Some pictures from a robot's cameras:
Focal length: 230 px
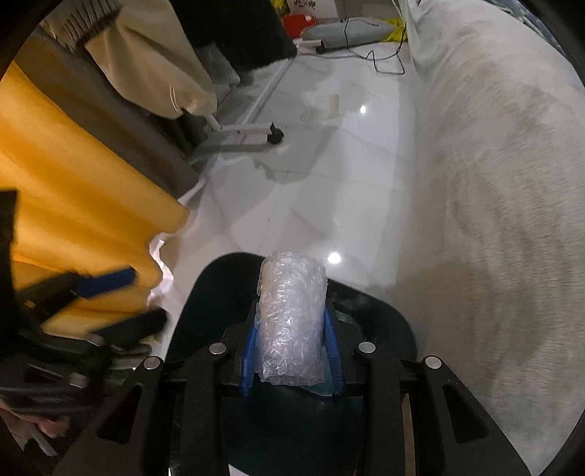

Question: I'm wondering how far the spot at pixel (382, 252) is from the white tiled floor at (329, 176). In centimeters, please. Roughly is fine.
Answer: 23 centimetres

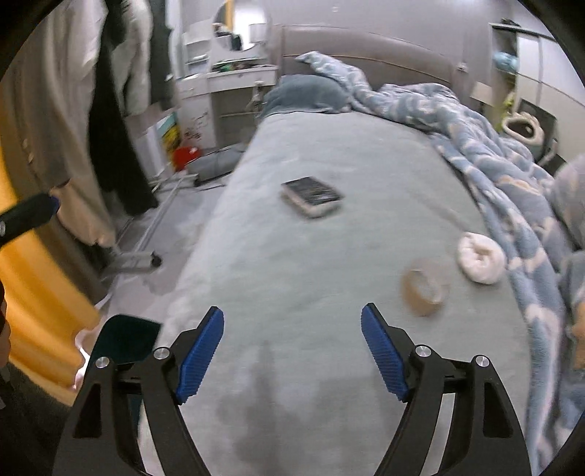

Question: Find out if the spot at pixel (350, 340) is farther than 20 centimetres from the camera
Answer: no

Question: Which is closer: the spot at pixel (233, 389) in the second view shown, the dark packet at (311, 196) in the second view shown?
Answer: the spot at pixel (233, 389) in the second view shown

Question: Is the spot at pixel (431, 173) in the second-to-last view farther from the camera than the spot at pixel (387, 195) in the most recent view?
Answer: no

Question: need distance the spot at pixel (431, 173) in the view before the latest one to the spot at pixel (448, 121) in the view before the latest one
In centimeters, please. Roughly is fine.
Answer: 7 centimetres

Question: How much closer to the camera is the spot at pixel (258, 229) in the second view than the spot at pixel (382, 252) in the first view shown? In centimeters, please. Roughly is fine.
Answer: 17 centimetres

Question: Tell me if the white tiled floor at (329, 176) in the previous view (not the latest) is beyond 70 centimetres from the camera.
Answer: no

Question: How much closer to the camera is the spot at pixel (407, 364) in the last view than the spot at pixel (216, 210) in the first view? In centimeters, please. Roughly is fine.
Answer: 52 centimetres

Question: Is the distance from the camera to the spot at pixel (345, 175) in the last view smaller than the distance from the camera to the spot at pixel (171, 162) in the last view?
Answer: yes

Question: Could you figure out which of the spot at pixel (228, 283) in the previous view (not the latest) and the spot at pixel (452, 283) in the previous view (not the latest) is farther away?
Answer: the spot at pixel (228, 283) in the previous view (not the latest)

